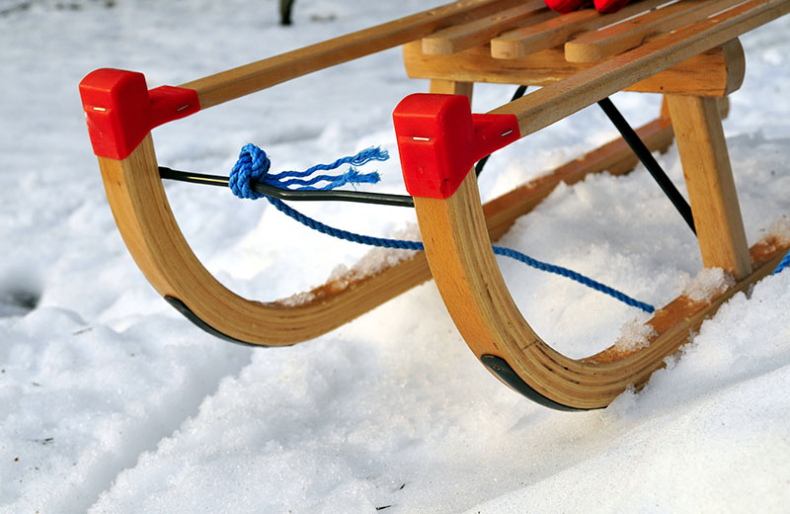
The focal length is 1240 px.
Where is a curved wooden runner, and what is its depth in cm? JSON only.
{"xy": [328, 300], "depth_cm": 123.9}
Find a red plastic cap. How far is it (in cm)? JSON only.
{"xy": [445, 141], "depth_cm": 90.9}
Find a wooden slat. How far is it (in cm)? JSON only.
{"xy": [557, 69], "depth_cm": 121.4}
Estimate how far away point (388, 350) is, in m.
1.324
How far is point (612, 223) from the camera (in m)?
1.416
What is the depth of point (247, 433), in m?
1.187
